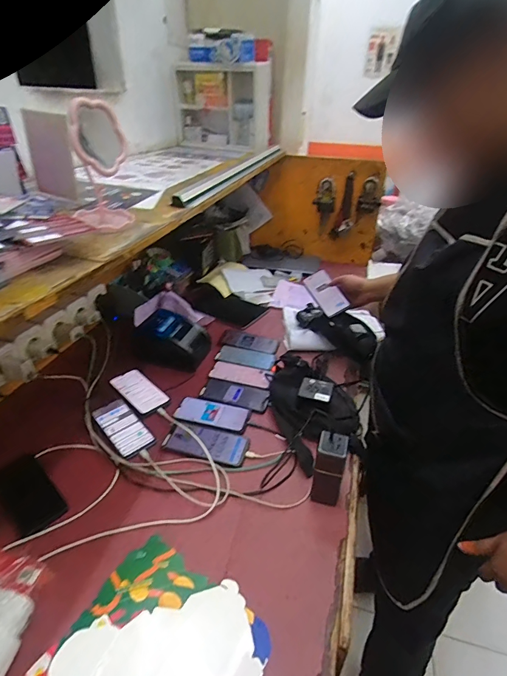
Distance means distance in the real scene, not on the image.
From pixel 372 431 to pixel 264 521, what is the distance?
0.996ft

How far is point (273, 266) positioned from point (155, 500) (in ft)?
3.74

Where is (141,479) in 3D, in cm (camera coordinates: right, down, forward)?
(-20.8, 26.3, 70.1)

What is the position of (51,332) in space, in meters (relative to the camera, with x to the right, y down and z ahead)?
(-0.500, -0.013, 0.935)

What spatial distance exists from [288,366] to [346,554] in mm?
457

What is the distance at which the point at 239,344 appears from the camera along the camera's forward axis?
43.57 inches

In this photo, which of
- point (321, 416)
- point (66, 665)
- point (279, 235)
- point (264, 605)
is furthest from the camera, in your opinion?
point (279, 235)

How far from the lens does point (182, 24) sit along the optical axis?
1.47 metres

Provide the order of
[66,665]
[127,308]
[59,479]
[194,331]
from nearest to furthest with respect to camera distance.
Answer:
1. [66,665]
2. [59,479]
3. [194,331]
4. [127,308]

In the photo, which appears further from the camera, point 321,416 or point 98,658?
point 321,416

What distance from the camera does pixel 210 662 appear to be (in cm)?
49.5

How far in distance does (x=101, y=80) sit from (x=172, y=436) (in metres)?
1.18

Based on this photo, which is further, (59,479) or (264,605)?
(59,479)

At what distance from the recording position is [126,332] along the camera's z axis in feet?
3.57

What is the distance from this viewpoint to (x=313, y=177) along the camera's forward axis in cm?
159.1

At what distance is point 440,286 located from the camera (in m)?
0.65

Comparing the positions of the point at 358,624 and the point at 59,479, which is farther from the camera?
the point at 358,624

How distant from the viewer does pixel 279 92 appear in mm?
1594

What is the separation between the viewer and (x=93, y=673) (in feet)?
1.51

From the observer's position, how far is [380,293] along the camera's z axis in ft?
3.38

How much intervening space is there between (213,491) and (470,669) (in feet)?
3.59

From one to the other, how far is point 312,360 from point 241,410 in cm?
26.9

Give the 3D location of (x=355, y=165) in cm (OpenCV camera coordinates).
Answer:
(42.4, -72.1, 157.7)
